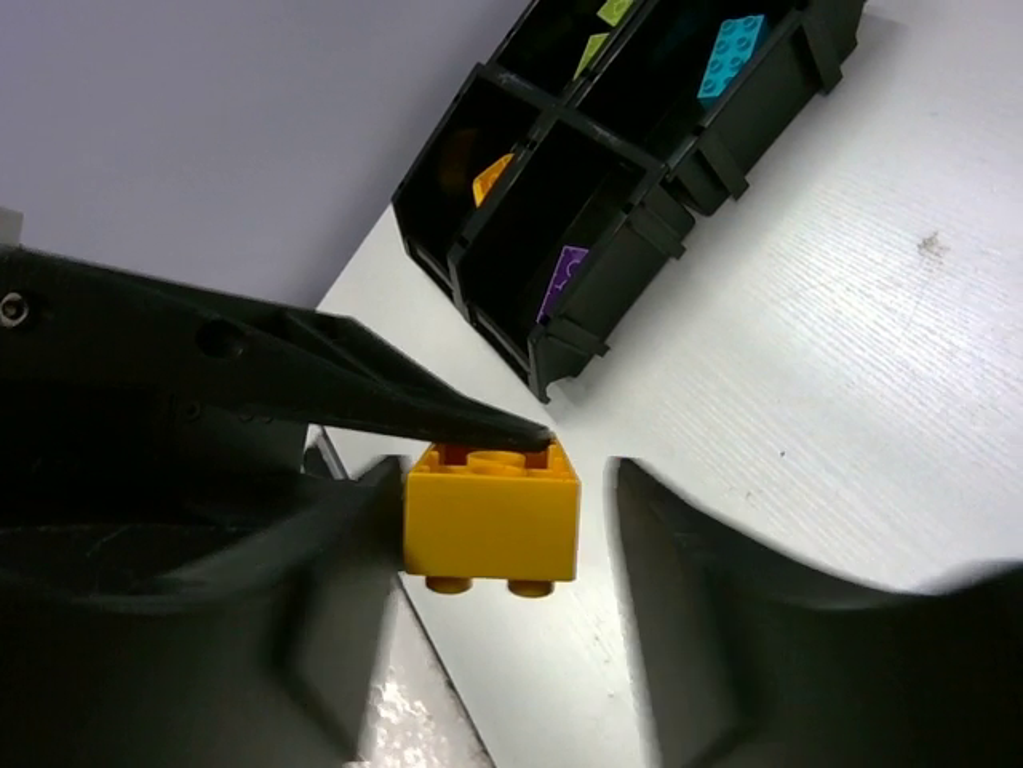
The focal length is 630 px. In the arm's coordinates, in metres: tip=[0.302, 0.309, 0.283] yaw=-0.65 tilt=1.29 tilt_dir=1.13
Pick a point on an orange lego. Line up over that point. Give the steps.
Orange lego: at (488, 512)
Spot straight below the gripper: (506, 469)
Offset right in the image ≈ 0.014 m, ignoring height (the point only appears left of the landing spot because of the viewpoint)
Offset up in the image ≈ -0.014 m
Image right, in the arm's axes = (cos(yaw), sin(yaw)) = (cos(-0.65), sin(-0.65)) = (0.796, -0.605)
Image up, in the arm's axes = (-sin(yaw), cos(yaw)) = (0.605, 0.796)
Move = offset right * image right + offset up * image up = 0.014 * (0.796, -0.605) + (-0.014) * (0.605, 0.796) = (0.003, -0.020) m
Target = tip + move = (0.302, 0.309) + (0.003, -0.020) = (0.305, 0.289) m
Distance to move = sqrt(0.003^2 + (-0.020)^2) = 0.02022 m
Already lined up (within 0.02 m)? 0.02022 >= 0.02, so no
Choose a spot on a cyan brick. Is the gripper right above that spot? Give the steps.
Cyan brick: at (740, 36)
Spot straight below the gripper: (506, 469)
Offset right in the image ≈ 0.024 m
Offset up in the image ≈ 0.355 m
Image right, in the arm's axes = (cos(yaw), sin(yaw)) = (cos(-0.65), sin(-0.65)) = (0.796, -0.605)
Image up, in the arm's axes = (-sin(yaw), cos(yaw)) = (0.605, 0.796)
Move = offset right * image right + offset up * image up = 0.024 * (0.796, -0.605) + 0.355 * (0.605, 0.796) = (0.234, 0.268) m
Target = tip + move = (0.302, 0.309) + (0.234, 0.268) = (0.536, 0.577) m
Distance to move = sqrt(0.234^2 + 0.268^2) = 0.356 m
Lined up (within 0.02 m)? 0.356 >= 0.02, so no
